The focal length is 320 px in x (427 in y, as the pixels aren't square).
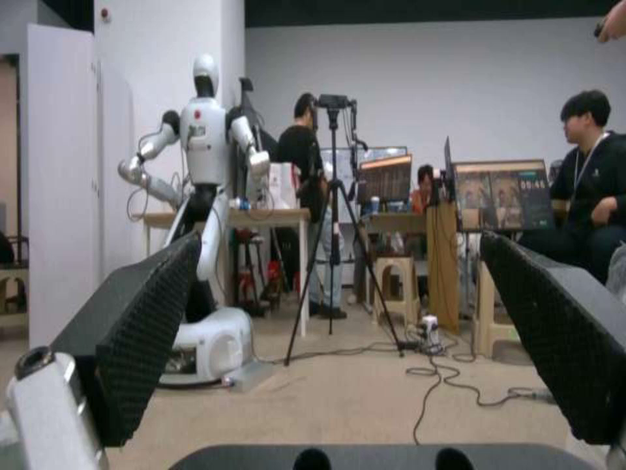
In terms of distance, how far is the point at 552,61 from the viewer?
399.2cm

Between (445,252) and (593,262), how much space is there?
761 mm

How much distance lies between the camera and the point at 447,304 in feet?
7.11

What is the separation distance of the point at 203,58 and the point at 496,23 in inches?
155.99

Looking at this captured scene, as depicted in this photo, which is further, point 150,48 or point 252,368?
point 150,48

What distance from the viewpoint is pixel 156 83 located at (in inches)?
90.55

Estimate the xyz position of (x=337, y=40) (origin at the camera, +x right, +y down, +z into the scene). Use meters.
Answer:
(0.299, -1.933, 4.221)

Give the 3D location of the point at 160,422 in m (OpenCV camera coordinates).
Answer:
(-0.577, 0.525, 1.186)

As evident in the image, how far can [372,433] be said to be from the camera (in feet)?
3.56

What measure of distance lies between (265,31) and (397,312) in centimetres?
342.3

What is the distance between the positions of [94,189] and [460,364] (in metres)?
2.27

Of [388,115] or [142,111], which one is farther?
[388,115]

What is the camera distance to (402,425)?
1138mm

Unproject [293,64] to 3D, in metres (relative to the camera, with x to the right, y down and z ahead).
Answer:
(-0.291, -1.705, 4.255)

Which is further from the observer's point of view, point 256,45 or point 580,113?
point 256,45

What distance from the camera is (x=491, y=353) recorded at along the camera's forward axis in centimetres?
170.5

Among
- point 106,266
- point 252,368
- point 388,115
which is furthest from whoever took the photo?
point 388,115

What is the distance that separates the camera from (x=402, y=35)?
13.629 ft

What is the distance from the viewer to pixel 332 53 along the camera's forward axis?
13.839 feet

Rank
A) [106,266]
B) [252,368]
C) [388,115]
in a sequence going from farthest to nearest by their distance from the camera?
[388,115], [106,266], [252,368]

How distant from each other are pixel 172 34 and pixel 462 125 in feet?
11.16

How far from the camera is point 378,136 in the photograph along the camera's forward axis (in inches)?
162.55

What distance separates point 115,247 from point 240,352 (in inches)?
51.02
